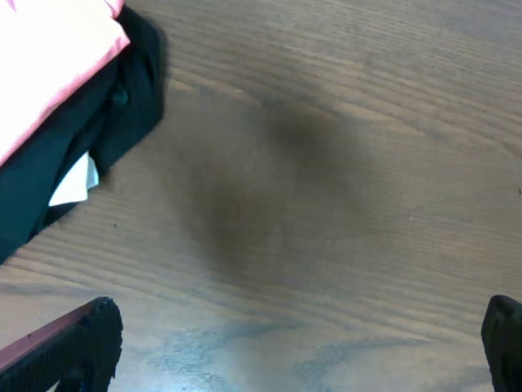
1. To get the tool pointing straight at the pink cloth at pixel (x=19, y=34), which way do I go and by how much? Roughly is fine. Say it as you would aloud.
Six inches left; two inches up
2. Work out how far the pink cloth is from the camera's viewpoint. Roughly is fine. Say it as you would aloud.
Eight inches
3. Operator question: is the black fabric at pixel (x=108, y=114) to the gripper's left in this view?
Yes
4. What is the forward (approach-axis) distance from the jaw tips to the black fabric? Roughly is fine. Say it as you would aloud.
Eight inches
